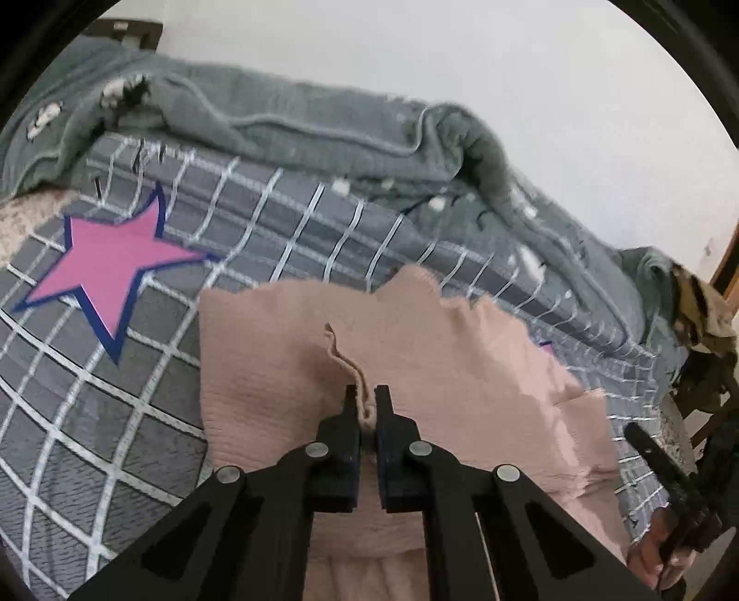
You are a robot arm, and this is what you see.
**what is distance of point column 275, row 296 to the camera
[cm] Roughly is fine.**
Point column 275, row 296 is at a depth of 17 centimetres.

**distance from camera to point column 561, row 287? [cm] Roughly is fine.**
The estimated depth of point column 561, row 287 from the camera is 36 centimetres.

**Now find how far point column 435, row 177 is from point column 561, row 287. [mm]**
A straight line from point column 561, row 287 to point column 435, row 177 would be 251 millimetres long.

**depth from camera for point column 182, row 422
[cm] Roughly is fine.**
Point column 182, row 422 is at a depth of 11 centimetres.

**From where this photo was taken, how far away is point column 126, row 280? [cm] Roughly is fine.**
Along the camera's viewing axis, point column 126, row 280 is 14 centimetres out.

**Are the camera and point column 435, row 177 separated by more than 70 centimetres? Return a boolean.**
false

